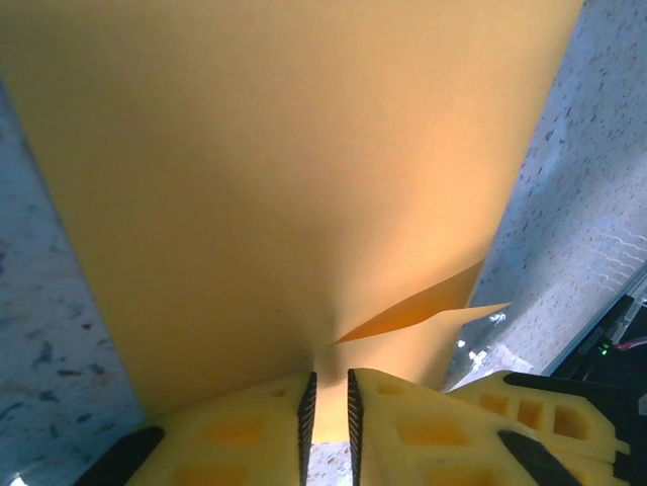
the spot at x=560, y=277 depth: 20.8 cm
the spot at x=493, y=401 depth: 14.4 cm
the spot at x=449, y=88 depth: 7.7 cm
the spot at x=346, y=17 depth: 5.5 cm
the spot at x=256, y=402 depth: 7.1 cm
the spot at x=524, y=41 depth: 8.5 cm
